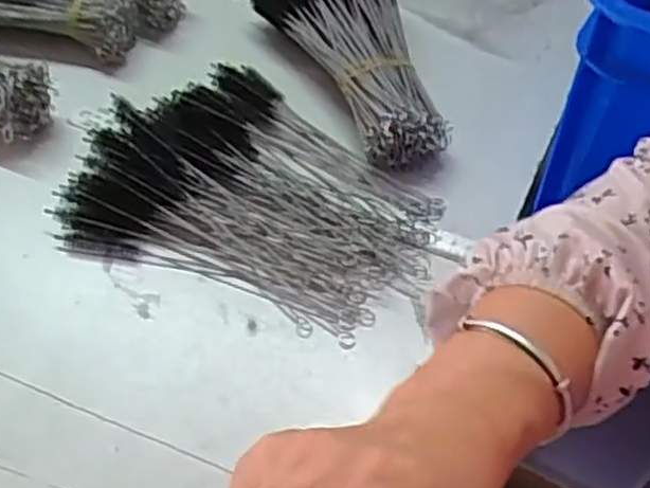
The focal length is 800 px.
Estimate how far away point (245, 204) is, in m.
0.51
